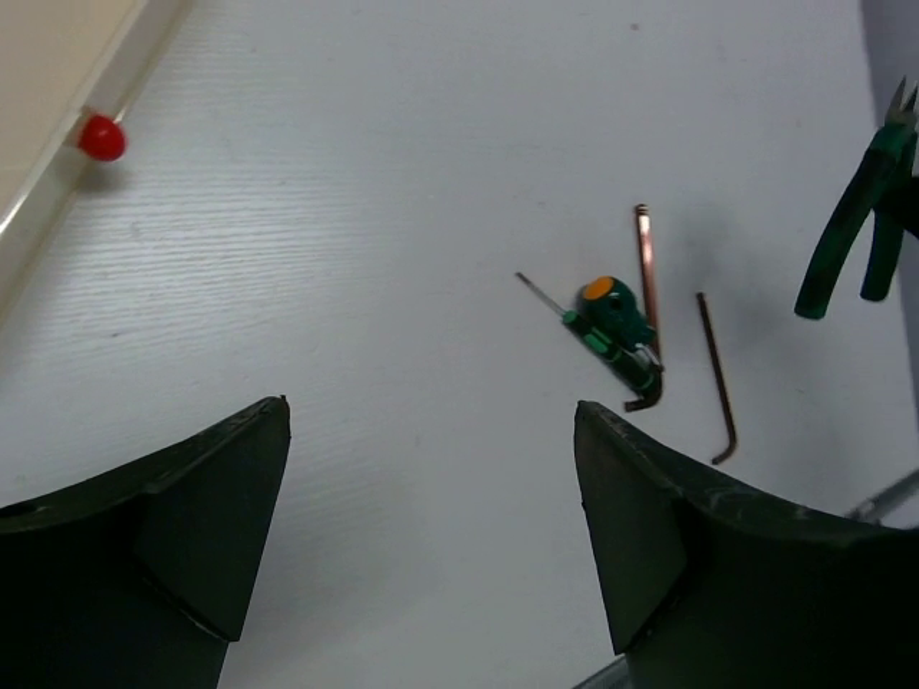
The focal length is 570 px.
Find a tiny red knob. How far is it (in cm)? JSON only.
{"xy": [104, 142], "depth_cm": 23.4}
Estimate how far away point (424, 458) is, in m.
0.35
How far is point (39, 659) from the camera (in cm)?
6.5
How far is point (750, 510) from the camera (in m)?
0.07
